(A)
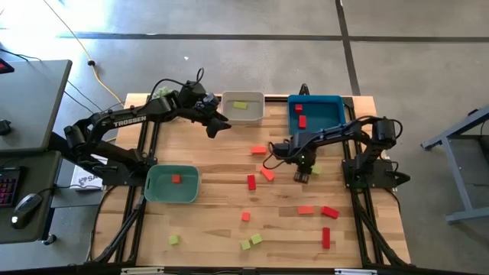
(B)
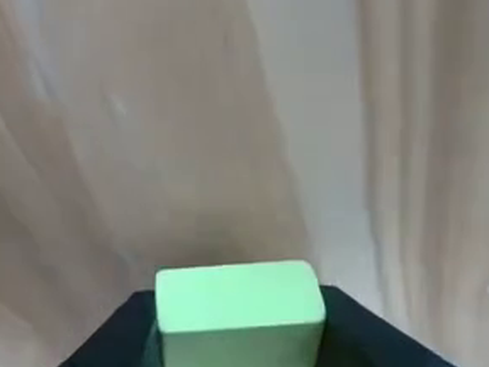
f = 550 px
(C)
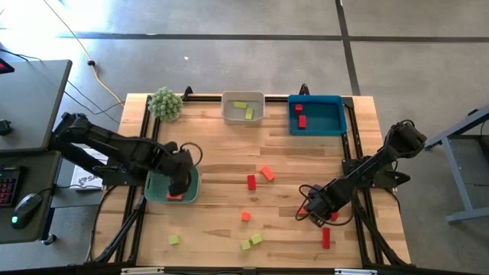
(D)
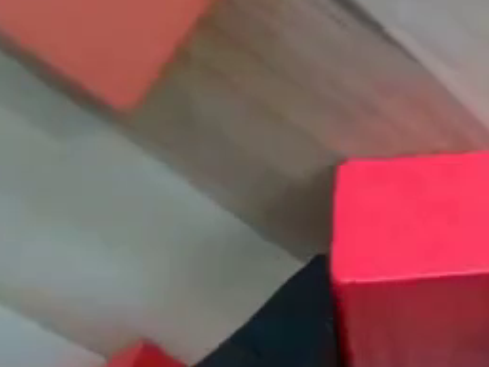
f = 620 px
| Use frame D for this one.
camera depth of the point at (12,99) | 11.3 cm |
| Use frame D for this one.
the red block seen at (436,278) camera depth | 7.9 cm |
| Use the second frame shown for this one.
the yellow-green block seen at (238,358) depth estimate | 9.4 cm |
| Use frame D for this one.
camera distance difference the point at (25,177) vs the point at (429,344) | 3.7 cm |
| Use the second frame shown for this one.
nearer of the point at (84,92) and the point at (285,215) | The point at (84,92) |
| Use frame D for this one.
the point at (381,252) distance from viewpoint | 8.5 cm |
